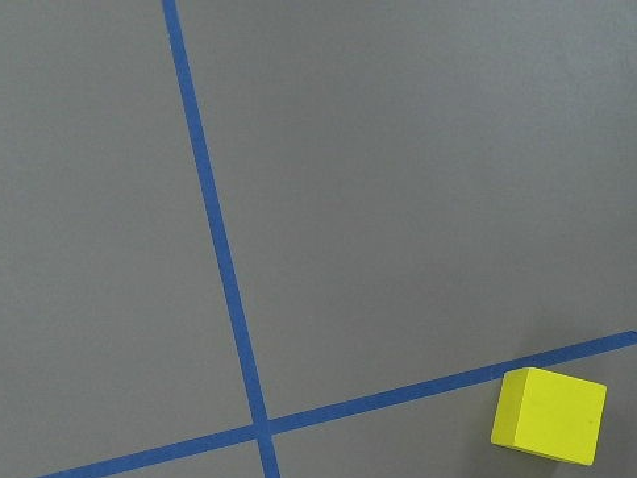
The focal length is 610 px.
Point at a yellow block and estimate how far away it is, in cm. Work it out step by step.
Pixel: (549, 411)
Endpoints: (499, 403), (599, 426)
Size in the image = sqrt((599 - 499)**2 + (426 - 403)**2) = 103 px
Actual size ~ 6.2 cm
Depth = focal length * actual size / size in the image = 610 * 6.2 / 103 = 36.7 cm
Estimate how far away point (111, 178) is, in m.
0.428
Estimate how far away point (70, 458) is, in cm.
40.0
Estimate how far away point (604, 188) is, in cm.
44.0
